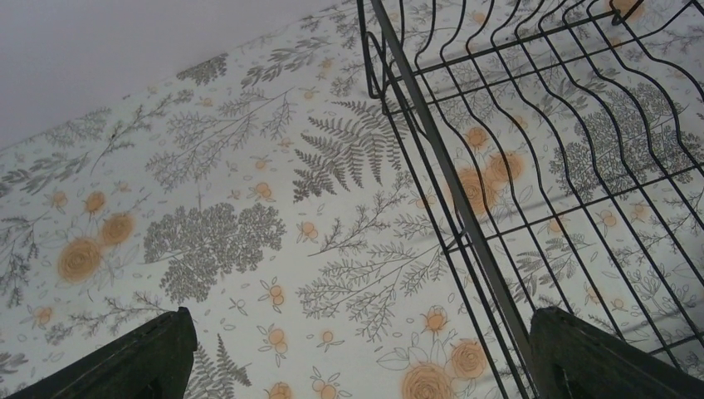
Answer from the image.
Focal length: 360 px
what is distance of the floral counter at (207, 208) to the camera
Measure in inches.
Roughly 13.2 inches from the viewpoint.
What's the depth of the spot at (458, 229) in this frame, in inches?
The depth is 12.5 inches.
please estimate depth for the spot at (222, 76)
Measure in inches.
15.0 inches or so.
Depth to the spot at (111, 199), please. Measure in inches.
The depth is 13.5 inches.
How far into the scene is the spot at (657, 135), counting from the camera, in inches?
That's 13.3 inches.
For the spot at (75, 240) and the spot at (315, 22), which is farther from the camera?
I'd go with the spot at (315, 22).
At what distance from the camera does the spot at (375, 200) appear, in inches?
13.0 inches from the camera.
